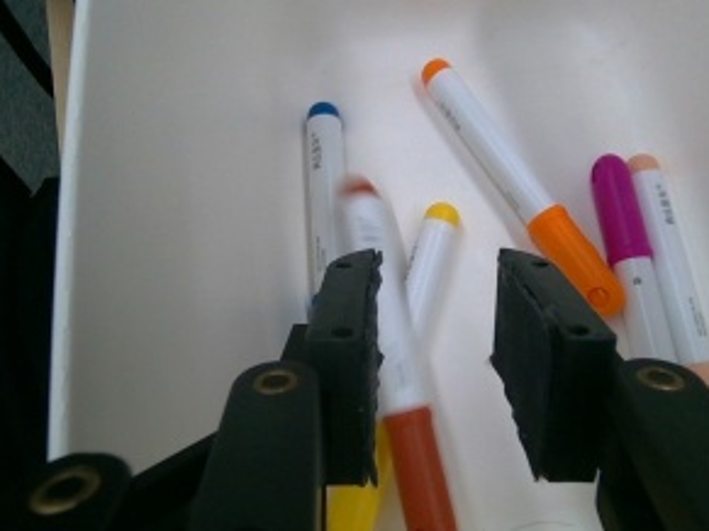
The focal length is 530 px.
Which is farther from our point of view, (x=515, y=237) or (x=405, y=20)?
(x=405, y=20)

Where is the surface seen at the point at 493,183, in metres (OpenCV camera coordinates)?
(0.061, -0.036, 0.227)

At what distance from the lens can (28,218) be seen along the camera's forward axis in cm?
33.6

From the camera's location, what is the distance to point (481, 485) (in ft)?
0.63

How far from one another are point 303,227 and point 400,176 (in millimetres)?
50

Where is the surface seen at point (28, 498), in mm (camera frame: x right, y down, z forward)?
(-33, 24, 56)

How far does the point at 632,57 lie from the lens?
230 millimetres

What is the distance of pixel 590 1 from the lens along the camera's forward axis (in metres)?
0.23

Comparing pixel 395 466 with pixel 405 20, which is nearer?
pixel 395 466

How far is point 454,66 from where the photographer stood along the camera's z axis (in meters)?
0.24

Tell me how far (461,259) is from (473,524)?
0.10m

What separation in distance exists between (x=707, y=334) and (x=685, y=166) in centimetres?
7.0

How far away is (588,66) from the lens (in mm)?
240

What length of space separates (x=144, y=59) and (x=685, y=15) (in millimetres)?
202

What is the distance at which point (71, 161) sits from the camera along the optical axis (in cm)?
8.3

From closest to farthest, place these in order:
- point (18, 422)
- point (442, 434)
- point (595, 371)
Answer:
point (595, 371) < point (442, 434) < point (18, 422)

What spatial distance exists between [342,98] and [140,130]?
150mm

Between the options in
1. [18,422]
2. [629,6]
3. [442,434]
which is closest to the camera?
[442,434]

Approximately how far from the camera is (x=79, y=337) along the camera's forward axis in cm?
7.9

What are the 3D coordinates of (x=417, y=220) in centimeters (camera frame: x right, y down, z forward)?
(2.7, -1.9, 22.5)

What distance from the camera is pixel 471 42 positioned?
0.25m

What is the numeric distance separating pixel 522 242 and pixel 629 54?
0.340 ft
